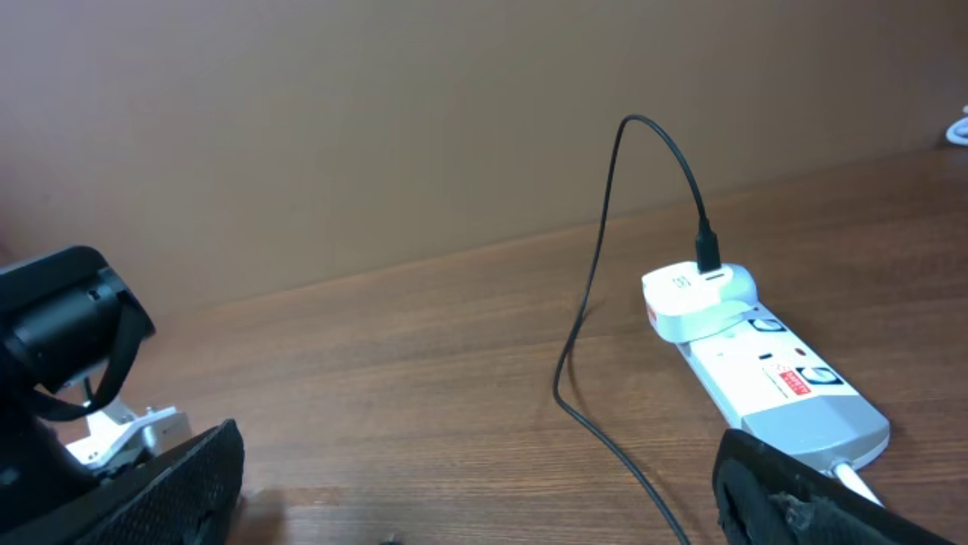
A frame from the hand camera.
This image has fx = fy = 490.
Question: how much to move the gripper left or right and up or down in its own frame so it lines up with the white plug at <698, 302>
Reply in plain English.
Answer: The gripper should go 140 mm to the right and 79 mm down.

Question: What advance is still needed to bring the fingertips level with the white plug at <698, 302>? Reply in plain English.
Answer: Estimated 210 mm.

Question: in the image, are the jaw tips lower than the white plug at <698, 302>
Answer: Yes.

